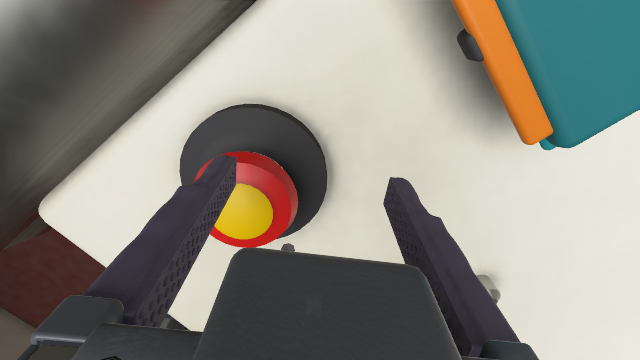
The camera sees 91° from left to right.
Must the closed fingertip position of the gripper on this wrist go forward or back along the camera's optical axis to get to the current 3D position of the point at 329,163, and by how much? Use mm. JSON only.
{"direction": "forward", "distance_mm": 98}

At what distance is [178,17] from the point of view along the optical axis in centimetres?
22.2

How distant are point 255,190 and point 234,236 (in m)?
0.040

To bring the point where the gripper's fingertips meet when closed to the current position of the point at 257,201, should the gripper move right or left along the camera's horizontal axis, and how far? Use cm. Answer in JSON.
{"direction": "left", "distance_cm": 3.7}

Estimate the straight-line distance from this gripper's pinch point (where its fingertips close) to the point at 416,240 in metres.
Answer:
0.067

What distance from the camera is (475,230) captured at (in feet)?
0.972

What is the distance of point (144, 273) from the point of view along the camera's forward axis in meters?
0.083

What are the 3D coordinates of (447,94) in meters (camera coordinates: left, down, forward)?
(-0.098, -0.066, 0.242)

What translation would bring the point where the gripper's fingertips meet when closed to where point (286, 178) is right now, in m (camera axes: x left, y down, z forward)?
(0.019, -0.002, 0.047)

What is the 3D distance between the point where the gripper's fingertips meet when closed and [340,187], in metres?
0.110

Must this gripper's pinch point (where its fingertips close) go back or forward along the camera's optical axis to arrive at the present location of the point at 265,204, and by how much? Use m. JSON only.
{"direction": "forward", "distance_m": 0.040}

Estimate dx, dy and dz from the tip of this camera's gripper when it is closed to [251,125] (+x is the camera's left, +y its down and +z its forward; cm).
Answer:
(4.6, -4.0, 6.1)

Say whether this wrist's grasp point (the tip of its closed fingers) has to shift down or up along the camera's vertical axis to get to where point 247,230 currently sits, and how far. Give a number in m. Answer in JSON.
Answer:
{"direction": "down", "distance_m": 0.034}

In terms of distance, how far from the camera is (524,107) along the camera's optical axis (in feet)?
0.577

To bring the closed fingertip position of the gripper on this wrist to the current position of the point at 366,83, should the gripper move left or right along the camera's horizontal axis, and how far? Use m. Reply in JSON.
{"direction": "right", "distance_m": 0.039}

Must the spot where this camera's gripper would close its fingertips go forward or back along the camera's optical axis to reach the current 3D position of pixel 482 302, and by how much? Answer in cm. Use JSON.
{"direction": "back", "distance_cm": 7.8}

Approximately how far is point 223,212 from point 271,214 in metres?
0.031

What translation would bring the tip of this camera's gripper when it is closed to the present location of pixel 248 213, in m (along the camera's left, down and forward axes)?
(0.043, 0.022, 0.040)

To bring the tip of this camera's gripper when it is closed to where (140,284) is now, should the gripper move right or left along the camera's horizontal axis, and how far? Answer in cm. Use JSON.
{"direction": "left", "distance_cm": 4.2}

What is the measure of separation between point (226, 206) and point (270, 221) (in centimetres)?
3.1
